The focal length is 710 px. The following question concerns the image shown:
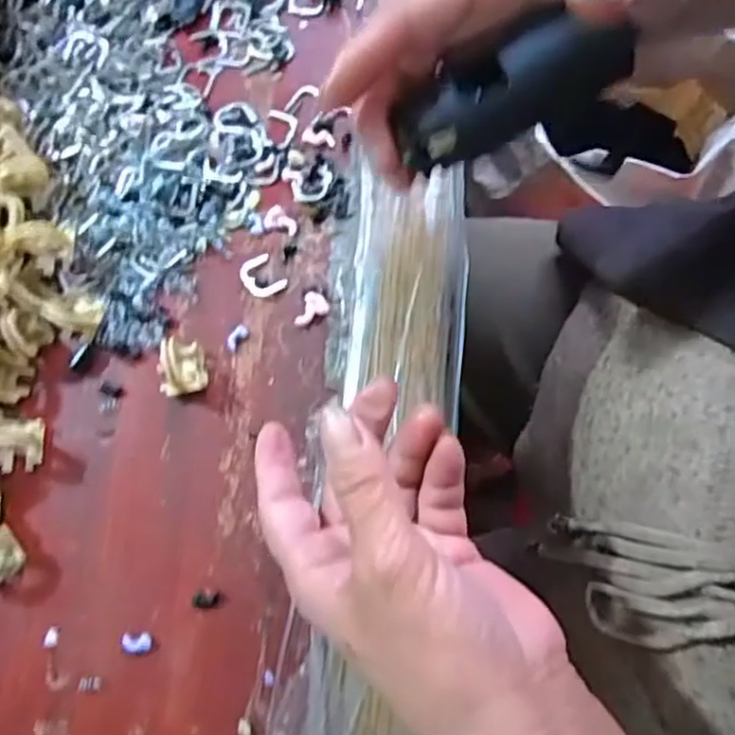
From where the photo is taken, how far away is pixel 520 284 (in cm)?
43.4

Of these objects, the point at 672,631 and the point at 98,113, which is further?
the point at 98,113

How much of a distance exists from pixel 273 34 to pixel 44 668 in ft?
1.03

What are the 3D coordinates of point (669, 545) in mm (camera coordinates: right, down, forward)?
(110, 65, 259)

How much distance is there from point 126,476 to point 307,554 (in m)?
0.12

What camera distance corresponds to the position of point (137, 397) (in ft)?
1.03

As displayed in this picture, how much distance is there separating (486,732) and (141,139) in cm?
29.0

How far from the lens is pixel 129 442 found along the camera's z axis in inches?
12.24

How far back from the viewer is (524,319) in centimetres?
43.4

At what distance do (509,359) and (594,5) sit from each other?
0.28 m

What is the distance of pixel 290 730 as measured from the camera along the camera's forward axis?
10.83 inches

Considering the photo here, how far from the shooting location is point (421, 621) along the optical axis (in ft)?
0.62

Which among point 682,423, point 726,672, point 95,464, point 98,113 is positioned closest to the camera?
point 726,672

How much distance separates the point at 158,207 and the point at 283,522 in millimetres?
168

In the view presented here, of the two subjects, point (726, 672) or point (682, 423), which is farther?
point (682, 423)

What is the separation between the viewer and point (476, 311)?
1.439ft

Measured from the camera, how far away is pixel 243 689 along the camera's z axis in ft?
0.92

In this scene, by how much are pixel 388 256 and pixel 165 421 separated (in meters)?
0.12

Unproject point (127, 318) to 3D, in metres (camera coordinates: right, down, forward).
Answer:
(-0.110, -0.022, 0.321)

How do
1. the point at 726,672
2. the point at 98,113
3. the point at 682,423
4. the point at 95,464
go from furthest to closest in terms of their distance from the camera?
the point at 98,113
the point at 95,464
the point at 682,423
the point at 726,672

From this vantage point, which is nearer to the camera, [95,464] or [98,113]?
[95,464]

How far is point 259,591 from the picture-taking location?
0.961ft

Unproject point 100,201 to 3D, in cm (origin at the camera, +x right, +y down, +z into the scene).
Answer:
(-12.4, -7.7, 32.4)
